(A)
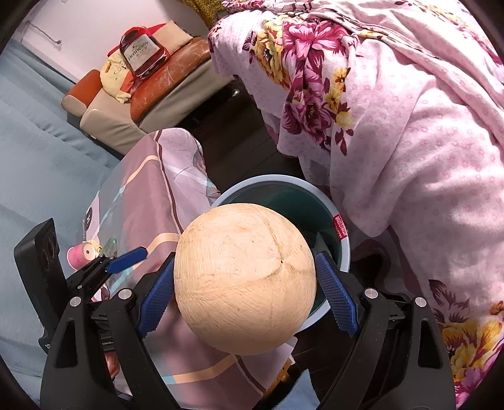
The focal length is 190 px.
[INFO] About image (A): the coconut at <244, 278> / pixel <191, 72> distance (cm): 113
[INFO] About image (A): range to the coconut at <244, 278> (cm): 9
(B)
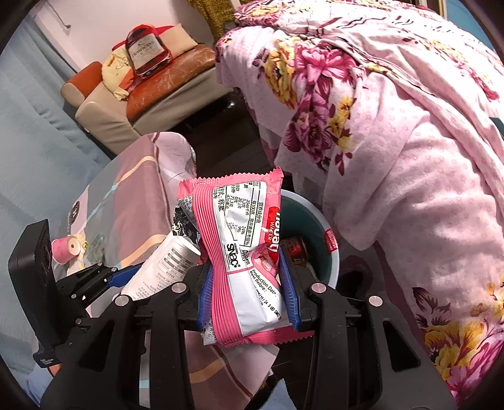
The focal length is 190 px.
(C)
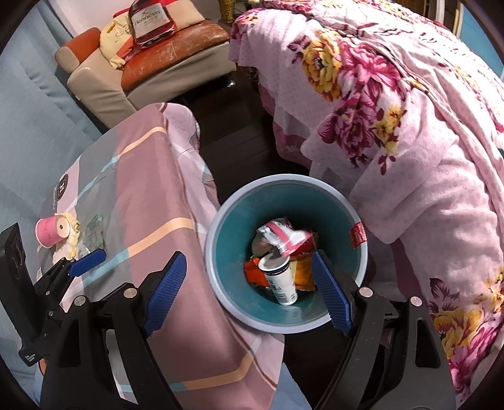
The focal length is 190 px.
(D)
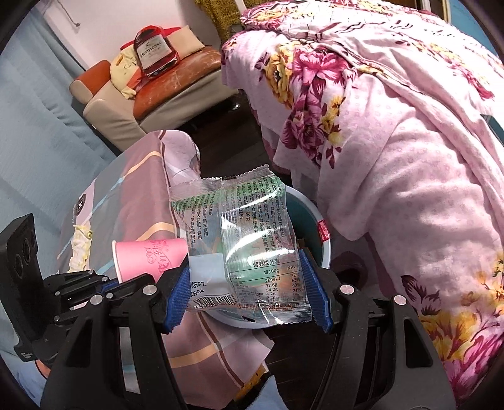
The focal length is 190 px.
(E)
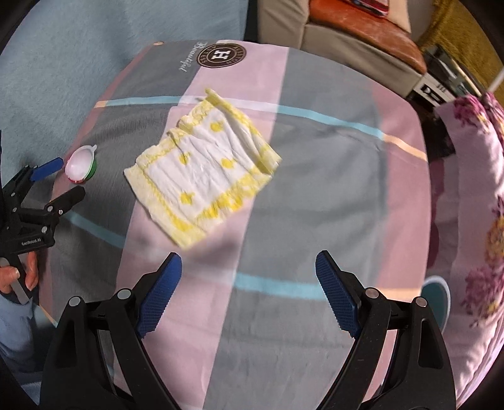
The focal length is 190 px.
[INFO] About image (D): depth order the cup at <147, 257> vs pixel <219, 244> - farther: cup at <147, 257>
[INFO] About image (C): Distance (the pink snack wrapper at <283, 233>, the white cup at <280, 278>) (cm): 8
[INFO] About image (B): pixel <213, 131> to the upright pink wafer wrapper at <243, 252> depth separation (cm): 108
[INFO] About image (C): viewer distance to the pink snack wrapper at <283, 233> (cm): 35
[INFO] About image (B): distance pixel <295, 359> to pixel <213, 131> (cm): 129
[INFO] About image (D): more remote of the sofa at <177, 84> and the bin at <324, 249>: sofa
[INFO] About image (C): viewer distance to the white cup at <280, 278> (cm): 33
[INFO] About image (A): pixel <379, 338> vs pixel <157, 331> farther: pixel <157, 331>
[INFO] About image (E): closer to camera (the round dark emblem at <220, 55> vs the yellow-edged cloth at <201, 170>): yellow-edged cloth
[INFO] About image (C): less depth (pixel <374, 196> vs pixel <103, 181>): pixel <374, 196>
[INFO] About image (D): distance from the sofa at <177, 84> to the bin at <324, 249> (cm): 113
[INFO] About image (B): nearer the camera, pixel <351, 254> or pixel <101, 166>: pixel <351, 254>
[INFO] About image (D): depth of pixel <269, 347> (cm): 34
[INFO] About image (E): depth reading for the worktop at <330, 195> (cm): 20
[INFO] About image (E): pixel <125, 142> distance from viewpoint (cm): 22
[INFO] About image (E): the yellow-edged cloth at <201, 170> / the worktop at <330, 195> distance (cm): 14
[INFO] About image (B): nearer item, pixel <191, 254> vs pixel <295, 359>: pixel <191, 254>
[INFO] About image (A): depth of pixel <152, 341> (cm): 22
